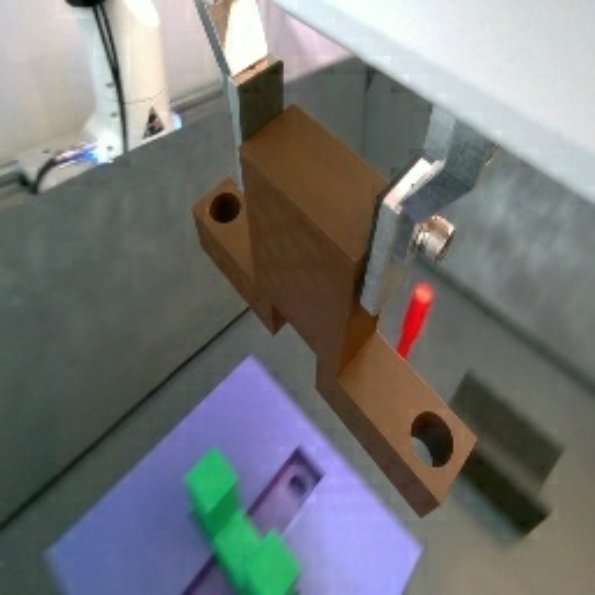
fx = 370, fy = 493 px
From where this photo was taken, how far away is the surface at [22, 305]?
The depth is 36.1 centimeters.
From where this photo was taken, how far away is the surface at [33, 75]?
The depth is 66.0 centimeters.
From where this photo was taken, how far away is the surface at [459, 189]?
The depth is 9.9 centimeters.
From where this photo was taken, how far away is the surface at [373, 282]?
The depth is 13.2 centimeters.
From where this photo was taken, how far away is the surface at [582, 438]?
The depth is 46.9 centimeters.
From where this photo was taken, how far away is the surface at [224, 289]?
The depth is 50.7 centimeters.
